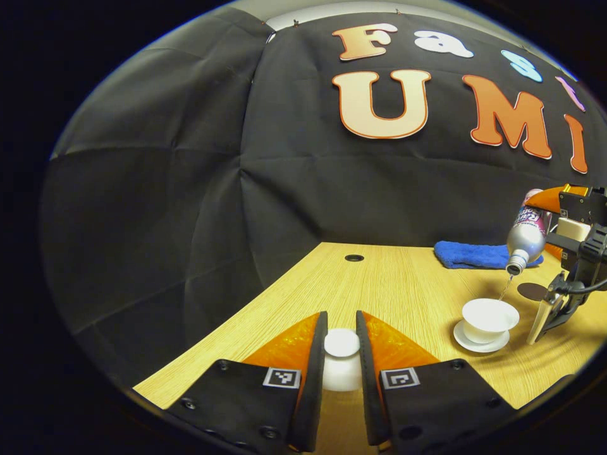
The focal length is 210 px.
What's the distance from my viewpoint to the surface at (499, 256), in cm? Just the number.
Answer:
35.8
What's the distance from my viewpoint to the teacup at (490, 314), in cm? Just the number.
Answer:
14.1
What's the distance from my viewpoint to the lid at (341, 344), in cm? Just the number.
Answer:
9.8
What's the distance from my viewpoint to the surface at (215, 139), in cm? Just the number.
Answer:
51.2
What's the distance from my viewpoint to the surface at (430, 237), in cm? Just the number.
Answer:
56.9
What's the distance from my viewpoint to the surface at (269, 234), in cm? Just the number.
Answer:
72.2
